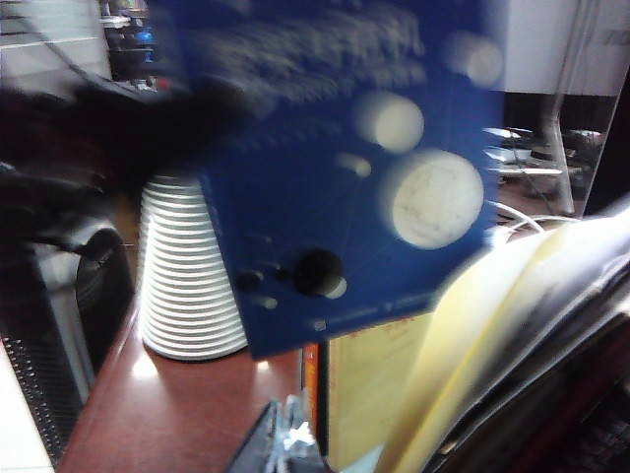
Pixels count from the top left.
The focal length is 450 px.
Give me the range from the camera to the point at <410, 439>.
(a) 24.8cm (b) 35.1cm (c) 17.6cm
(a)
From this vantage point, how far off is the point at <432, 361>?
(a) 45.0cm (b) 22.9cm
(b)
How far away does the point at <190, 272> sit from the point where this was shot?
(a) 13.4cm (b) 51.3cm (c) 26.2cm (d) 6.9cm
(b)
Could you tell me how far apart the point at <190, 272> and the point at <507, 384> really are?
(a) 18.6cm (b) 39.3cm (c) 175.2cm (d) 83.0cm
(b)
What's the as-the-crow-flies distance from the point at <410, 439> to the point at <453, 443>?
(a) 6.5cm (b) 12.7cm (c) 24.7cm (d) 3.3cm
(d)
